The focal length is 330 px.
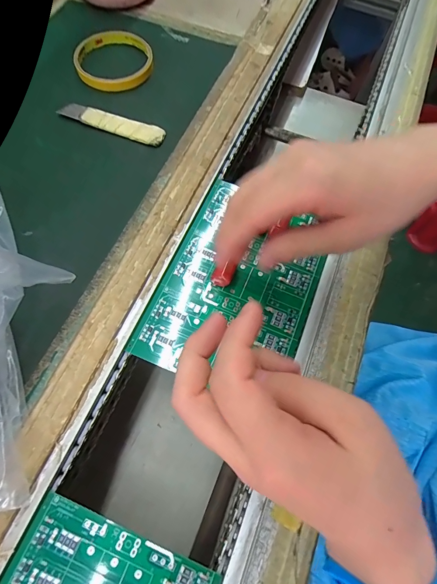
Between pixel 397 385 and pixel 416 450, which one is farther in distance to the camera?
pixel 397 385

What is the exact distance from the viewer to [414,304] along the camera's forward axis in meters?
1.104

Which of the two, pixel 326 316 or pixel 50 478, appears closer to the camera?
pixel 50 478

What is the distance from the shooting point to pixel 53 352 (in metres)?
0.244

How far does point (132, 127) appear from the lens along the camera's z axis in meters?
0.331

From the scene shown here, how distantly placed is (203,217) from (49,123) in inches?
7.30

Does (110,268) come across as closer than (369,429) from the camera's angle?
No

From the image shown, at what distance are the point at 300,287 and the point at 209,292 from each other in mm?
80

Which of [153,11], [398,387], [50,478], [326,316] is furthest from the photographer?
[153,11]

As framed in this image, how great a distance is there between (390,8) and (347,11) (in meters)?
0.109

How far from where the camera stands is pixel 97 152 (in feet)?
1.077

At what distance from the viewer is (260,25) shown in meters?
0.405

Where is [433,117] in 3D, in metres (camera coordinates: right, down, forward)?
(0.730, -0.590, 1.124)

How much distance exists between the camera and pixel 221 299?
0.921 feet

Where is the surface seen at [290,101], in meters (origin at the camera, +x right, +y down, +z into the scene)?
(0.116, -0.305, 0.531)

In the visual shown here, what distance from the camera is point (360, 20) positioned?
799 millimetres

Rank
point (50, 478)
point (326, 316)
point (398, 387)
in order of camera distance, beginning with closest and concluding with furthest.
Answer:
point (50, 478) → point (326, 316) → point (398, 387)

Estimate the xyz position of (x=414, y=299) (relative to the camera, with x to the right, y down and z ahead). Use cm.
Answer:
(65.3, 2.5, 110.4)

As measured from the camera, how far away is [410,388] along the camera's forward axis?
36.7 centimetres

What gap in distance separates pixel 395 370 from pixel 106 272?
0.341 meters

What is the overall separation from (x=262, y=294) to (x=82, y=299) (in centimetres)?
14.6

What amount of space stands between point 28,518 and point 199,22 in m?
0.517

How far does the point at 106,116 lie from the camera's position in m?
0.335
